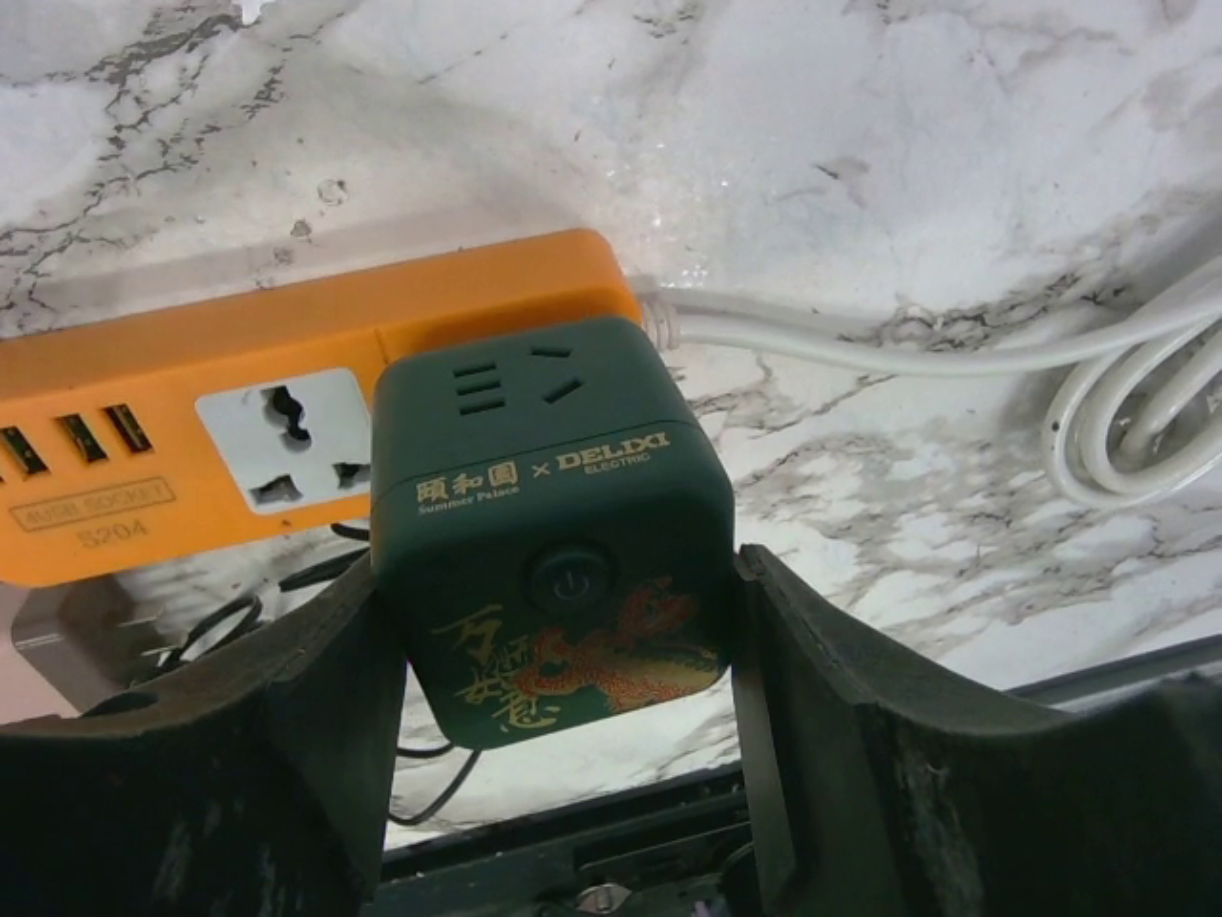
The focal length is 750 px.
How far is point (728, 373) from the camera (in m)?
0.218
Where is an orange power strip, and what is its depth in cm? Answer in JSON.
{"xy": [155, 428], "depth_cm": 15.4}
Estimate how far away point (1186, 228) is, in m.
0.221
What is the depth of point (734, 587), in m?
0.127
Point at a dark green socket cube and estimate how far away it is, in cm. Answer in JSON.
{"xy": [554, 497], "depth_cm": 10.9}
